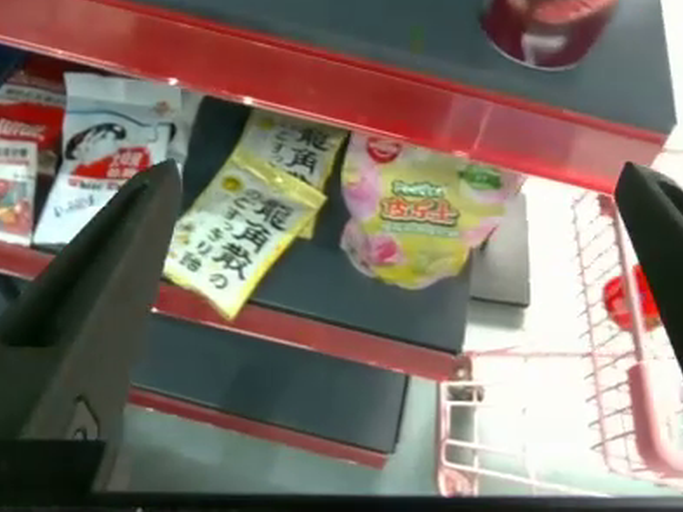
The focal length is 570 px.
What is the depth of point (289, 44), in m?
0.294
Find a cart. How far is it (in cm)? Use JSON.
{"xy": [645, 422], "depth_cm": 42.9}
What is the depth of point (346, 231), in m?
0.672
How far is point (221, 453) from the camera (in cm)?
101.5
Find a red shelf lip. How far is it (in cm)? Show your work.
Pixel: (44, 16)
Edge pixels: (215, 94), (232, 27)
Span in the image = sqrt((232 - 215)^2 + (94 - 27)^2) = 69 px
Physical span ≈ 3.8 cm
Distance from the camera = focal length * physical span / span in the image = 570 * 3.8 / 69 = 31.4 cm
